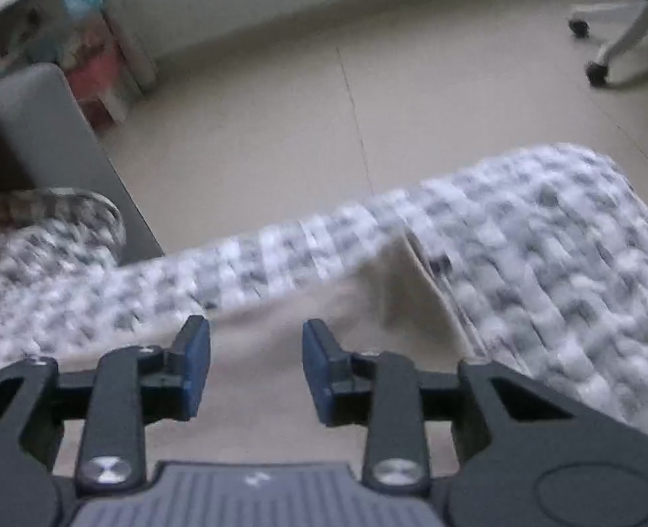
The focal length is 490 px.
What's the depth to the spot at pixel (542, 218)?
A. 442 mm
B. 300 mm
B. 300 mm
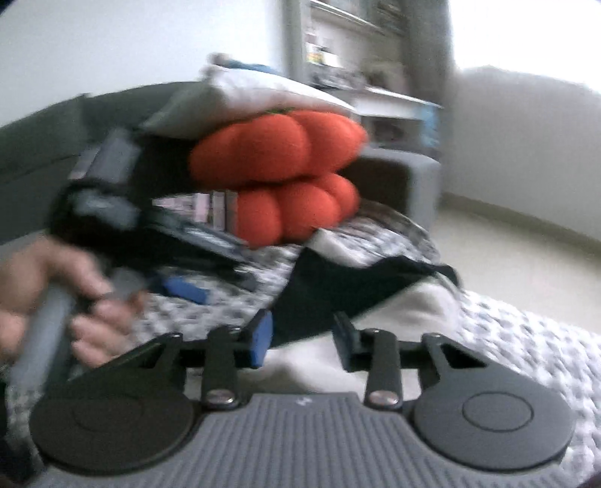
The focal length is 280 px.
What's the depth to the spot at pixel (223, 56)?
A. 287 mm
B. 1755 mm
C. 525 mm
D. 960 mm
C. 525 mm
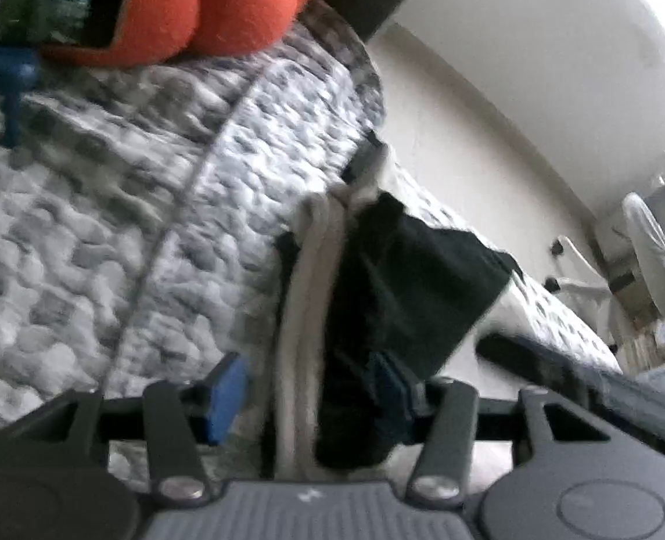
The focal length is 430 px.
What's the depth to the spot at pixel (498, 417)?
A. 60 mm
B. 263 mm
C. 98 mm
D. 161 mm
C. 98 mm
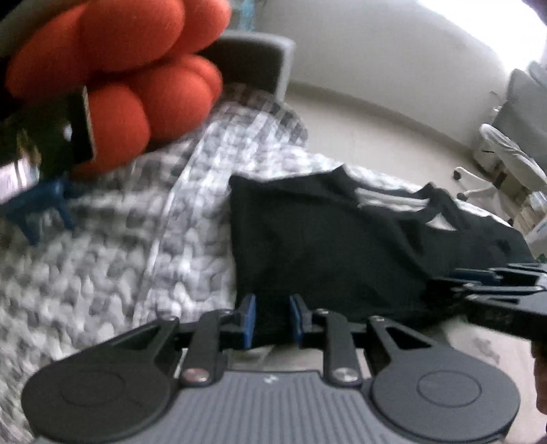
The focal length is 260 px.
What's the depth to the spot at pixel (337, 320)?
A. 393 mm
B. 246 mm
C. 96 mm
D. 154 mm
C. 96 mm
